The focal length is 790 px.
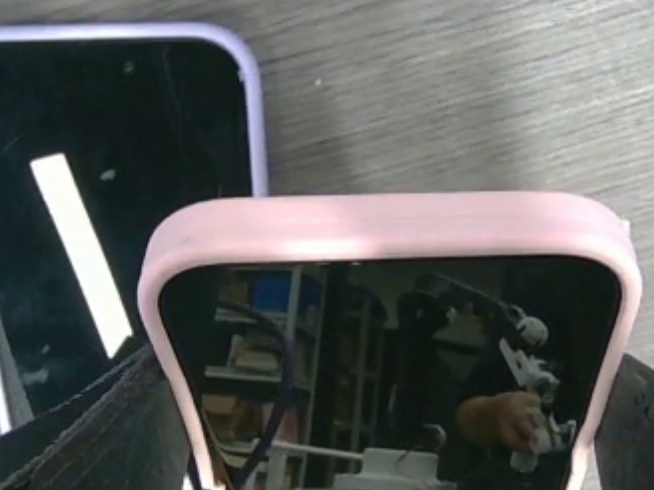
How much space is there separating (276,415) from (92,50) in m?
0.104

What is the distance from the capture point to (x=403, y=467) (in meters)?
0.141

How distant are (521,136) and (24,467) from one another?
0.157 m

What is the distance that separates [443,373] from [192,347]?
40mm

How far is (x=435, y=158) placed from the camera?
210 mm

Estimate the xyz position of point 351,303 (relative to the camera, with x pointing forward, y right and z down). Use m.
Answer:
(0.118, 0.004, 0.009)

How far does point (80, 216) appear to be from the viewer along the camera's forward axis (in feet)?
0.663

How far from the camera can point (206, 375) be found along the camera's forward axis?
12.8 centimetres

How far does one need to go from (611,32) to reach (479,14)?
0.036 meters

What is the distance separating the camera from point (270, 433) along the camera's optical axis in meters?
0.138

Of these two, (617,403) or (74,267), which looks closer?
(617,403)

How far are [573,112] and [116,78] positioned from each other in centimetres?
11.7

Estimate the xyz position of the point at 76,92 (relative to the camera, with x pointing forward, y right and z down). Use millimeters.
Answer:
(194, -59, -36)

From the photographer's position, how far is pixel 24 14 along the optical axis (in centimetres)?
19.8

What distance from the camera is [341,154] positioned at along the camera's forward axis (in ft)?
0.687

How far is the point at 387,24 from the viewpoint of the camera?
0.200 meters

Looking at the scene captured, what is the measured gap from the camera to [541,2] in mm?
199

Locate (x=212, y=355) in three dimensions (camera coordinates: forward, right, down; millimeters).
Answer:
(126, -18, 18)

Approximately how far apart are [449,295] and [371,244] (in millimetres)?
15

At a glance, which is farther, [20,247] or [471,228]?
[20,247]
